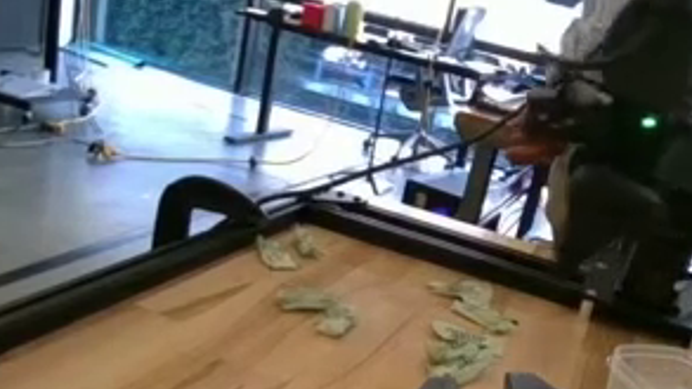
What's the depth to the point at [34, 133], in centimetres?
434.4 cm

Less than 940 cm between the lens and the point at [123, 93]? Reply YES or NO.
YES

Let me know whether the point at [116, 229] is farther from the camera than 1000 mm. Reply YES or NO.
YES

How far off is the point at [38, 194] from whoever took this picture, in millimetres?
3467 mm

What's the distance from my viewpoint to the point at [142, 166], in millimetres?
4142 mm

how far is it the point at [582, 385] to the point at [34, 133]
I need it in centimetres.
423.2 cm

